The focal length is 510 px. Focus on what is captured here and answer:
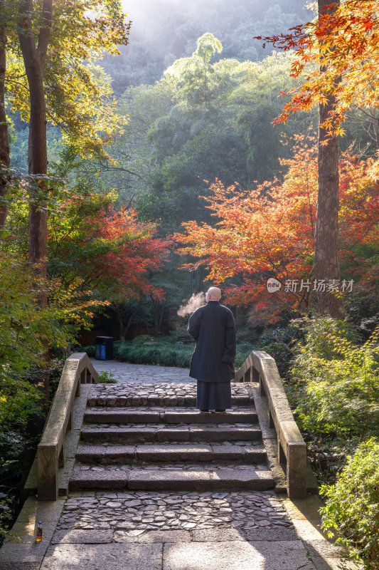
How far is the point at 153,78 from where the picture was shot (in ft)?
139

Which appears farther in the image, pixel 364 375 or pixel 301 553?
pixel 364 375

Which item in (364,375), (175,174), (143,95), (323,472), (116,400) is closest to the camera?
(364,375)

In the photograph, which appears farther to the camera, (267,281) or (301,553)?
(267,281)

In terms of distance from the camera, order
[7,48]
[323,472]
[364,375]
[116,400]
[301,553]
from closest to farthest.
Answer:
[301,553] → [364,375] → [323,472] → [116,400] → [7,48]

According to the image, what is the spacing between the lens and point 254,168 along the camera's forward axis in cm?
2044

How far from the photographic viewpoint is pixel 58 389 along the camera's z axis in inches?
248

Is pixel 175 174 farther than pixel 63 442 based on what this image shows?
Yes

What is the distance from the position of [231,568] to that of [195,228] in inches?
353

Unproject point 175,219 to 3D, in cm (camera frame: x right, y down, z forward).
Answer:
(-60, -279, 2178)

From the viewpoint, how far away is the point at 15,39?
9969mm

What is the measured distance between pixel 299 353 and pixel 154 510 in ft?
14.4

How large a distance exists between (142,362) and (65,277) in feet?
20.0

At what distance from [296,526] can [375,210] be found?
7793 mm

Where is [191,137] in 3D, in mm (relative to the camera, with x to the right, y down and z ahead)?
(93, -6404, 22297)

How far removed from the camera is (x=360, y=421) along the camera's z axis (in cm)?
468

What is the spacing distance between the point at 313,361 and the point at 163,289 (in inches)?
555

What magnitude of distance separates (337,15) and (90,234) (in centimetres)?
800

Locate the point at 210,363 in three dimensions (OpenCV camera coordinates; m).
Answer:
(0.28, 1.03, 6.81)

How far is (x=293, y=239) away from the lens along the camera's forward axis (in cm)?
1055

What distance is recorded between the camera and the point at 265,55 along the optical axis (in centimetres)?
3866

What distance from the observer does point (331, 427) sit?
495 cm

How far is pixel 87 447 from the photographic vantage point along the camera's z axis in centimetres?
600
